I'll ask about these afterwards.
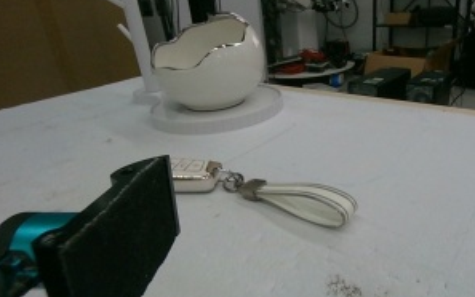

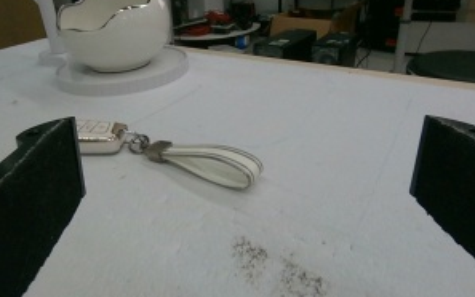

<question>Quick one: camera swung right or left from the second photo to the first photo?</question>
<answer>left</answer>
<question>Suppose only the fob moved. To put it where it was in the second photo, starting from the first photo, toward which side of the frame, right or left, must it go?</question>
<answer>left</answer>
